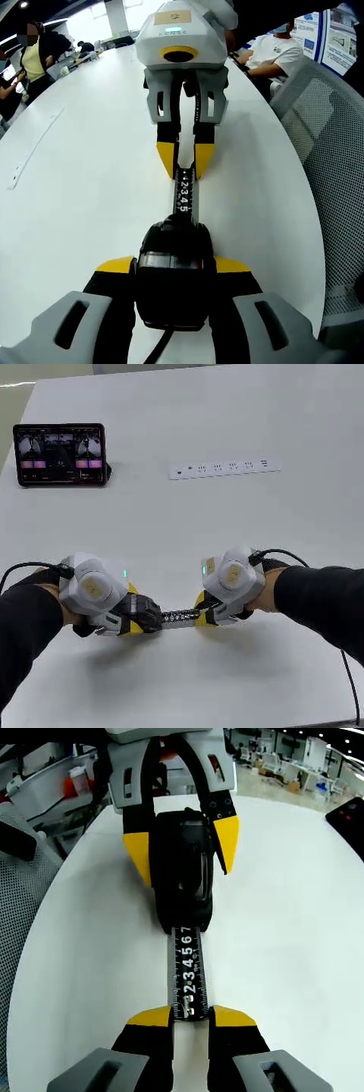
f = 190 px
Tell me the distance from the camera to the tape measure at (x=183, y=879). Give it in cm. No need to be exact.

I'd estimate 14 centimeters.

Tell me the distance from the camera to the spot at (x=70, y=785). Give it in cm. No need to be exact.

I'd estimate 78 centimeters.

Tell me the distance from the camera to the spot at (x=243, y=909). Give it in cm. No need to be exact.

I'd estimate 17 centimeters.

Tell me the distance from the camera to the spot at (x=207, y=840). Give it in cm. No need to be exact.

I'd estimate 13 centimeters.

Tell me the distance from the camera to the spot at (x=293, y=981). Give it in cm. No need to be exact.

I'd estimate 13 centimeters.

